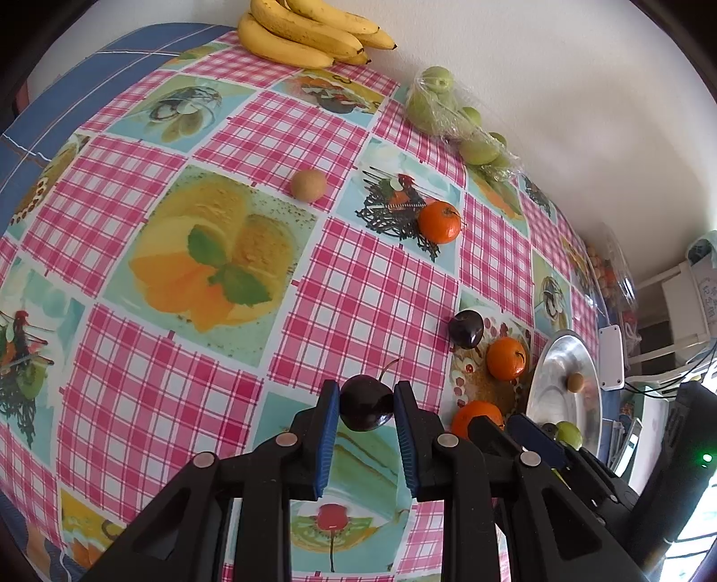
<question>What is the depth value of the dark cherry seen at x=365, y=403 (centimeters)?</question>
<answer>11.6 cm</answer>
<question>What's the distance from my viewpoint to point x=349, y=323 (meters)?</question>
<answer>0.177 m</answer>
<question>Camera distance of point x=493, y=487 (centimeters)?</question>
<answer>6.2 cm</answer>
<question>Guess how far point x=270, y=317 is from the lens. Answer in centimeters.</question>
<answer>15.6 cm</answer>
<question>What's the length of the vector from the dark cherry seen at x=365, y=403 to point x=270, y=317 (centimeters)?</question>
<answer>7.8 cm</answer>
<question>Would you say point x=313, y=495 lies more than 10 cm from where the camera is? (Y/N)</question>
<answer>N</answer>
